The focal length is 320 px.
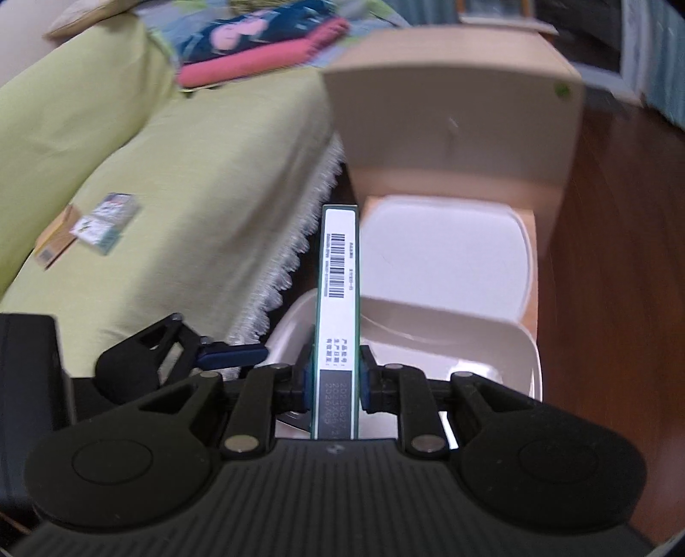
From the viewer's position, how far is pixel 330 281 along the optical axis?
5.32 inches

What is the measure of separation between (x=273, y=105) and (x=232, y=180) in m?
0.234

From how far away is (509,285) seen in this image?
43.3cm

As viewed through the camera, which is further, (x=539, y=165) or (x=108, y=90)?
(x=108, y=90)

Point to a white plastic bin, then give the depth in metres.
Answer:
[505,342], 0.309 metres

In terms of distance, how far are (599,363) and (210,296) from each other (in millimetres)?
799

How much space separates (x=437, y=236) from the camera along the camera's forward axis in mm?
518

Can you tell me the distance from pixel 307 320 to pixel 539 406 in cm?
33.1

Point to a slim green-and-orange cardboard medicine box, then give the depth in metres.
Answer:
[338,274], 0.137 metres

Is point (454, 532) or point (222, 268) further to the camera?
point (222, 268)

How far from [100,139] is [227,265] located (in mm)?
670

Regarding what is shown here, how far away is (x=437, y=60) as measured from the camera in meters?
0.375

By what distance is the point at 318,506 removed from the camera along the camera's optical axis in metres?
0.041

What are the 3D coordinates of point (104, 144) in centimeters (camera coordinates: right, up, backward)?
(-68.6, 38.4, -71.0)

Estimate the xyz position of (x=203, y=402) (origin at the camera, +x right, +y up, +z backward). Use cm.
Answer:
(-3.2, -3.2, -7.0)

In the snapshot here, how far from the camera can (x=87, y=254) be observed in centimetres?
38.3

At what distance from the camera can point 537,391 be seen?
0.243m

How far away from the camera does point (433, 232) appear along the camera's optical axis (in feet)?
1.722

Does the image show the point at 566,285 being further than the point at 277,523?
Yes
